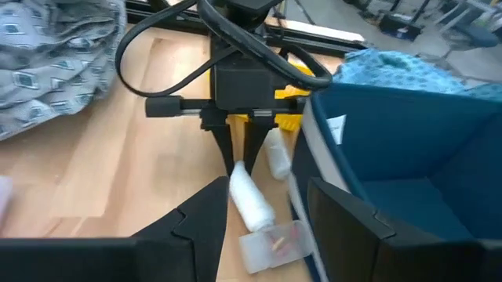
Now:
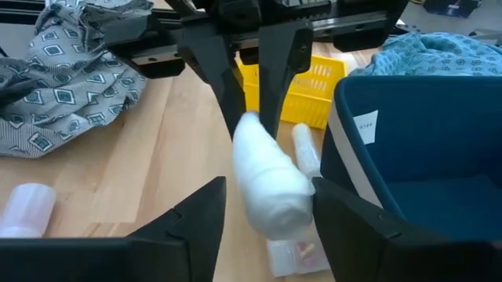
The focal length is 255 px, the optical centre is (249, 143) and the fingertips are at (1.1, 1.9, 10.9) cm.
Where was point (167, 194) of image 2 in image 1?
[138, 190]
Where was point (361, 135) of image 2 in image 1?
[333, 136]
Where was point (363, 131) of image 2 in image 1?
[333, 133]
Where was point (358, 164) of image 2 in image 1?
[333, 162]
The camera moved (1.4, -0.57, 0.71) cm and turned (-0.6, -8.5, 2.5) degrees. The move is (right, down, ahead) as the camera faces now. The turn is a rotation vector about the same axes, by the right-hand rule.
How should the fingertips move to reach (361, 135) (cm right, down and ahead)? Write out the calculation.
Same point in image 1: (333, 136)
Lens distortion: small, but there's too little parallax to triangulate reliably
Estimated depth ≈ 23.8 cm
Right of the camera ≈ 10.6 cm
Down from the camera ≈ -0.7 cm
Offset = (right, down, depth) − fingertips = (10.6, -0.7, 23.8) − (1.1, 1.9, 10.9) = (9.5, -2.6, 12.9) cm
Would closing now pinch that exact spot? no
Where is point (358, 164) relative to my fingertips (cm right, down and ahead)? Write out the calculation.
Same point in image 1: (333, 162)
Lens distortion: small, but there's too little parallax to triangulate reliably
Estimated depth ≈ 16.3 cm
Right of the camera = (x − centre x) × depth ÷ focal length = (358 − 249) × 16.3 ÷ 255 = 7.0 cm
Down from the camera = (y − centre y) × depth ÷ focal length = (164 − 143) × 16.3 ÷ 255 = 1.3 cm
Offset = (right, down, depth) − fingertips = (7.0, 1.3, 16.3) − (1.1, 1.9, 10.9) = (5.9, -0.6, 5.4) cm
Would closing now pinch that exact spot? no
